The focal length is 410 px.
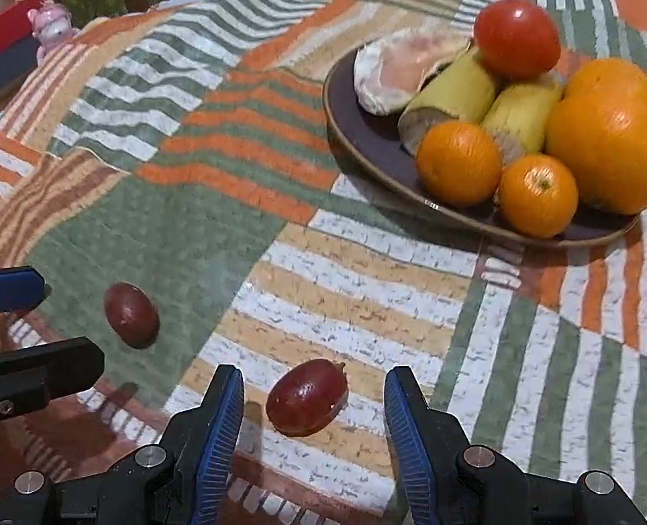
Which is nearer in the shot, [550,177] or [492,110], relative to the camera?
[550,177]

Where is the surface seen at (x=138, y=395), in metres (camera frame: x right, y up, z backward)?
(-0.068, -0.049, -0.137)

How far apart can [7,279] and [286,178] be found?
0.137 metres

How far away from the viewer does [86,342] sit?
0.365ft

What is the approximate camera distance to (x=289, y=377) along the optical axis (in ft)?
0.428

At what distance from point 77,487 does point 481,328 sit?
0.141 meters

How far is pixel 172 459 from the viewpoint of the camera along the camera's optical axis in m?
0.073

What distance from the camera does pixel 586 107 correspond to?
0.488ft

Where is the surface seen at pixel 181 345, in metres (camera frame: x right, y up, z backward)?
(-0.054, -0.031, -0.150)

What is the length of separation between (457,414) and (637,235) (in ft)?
0.470

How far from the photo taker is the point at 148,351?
0.484 ft

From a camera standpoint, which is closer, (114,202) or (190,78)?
(114,202)

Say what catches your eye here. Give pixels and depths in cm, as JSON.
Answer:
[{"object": "brown plate", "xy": [364, 136], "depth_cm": 19.7}, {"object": "tomato", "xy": [516, 37], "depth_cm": 17.5}]

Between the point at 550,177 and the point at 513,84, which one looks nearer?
the point at 550,177

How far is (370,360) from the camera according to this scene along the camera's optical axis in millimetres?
145

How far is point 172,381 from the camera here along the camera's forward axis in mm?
141

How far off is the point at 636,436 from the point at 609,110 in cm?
13.7

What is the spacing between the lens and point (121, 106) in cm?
26.1
